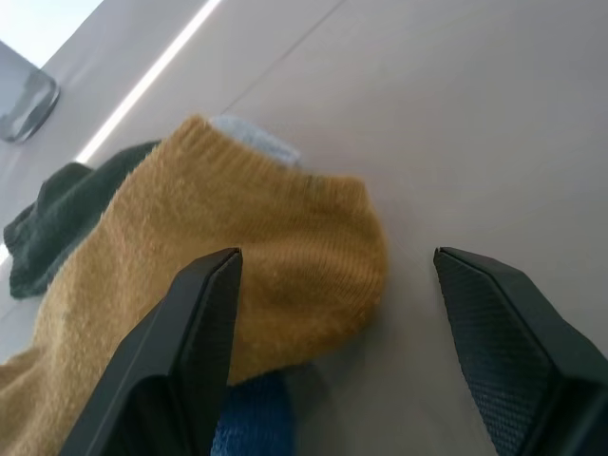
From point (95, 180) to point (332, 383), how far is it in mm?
181

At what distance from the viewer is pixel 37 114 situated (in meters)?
0.413

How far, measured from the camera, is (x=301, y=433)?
100mm

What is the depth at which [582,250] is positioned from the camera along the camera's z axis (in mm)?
85

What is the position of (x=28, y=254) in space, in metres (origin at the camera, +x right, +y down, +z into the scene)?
(-0.166, 0.014, 0.223)

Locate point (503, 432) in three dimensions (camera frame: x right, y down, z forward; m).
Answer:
(0.038, 0.038, 0.069)

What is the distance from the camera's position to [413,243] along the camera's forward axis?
107 mm

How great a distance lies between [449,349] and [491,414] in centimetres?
2.0

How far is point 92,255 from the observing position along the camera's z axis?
0.119 metres

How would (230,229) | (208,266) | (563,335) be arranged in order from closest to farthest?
(563,335) < (208,266) < (230,229)

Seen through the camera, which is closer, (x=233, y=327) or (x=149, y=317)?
(x=149, y=317)

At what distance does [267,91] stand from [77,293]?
0.135 meters

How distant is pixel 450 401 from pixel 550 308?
0.112ft

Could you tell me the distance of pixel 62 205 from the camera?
0.217 metres

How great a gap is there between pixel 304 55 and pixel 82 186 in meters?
0.146

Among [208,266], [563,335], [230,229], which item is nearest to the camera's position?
[563,335]

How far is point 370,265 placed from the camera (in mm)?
108

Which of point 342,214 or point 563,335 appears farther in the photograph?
point 342,214

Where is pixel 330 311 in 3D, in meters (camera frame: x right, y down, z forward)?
(0.008, 0.022, 0.103)

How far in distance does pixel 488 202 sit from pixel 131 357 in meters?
0.097

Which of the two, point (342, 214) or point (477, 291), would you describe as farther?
point (342, 214)

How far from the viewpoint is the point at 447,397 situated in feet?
0.288

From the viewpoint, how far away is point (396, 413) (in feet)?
0.305
